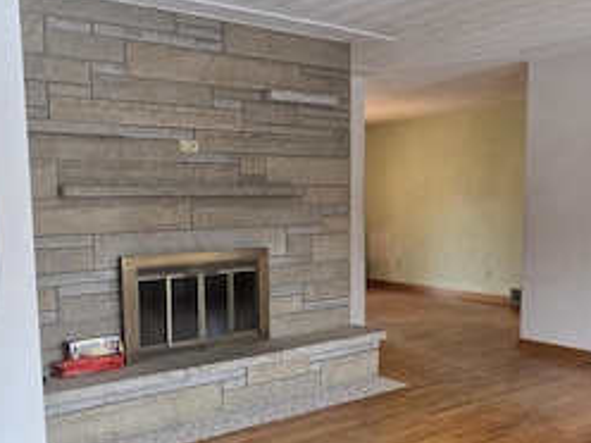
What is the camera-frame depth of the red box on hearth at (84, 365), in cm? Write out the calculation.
Edges: (53, 369), (125, 362)
Real span across the view: about 36.6 cm
Apparent span = sqrt((125 - 53)^2 + (369 - 362)^2) = 72 px
Focal length: about 650 px
Distance from the camera = focal length * real span / apparent span = 650 * 36.6 / 72 = 330.4 cm
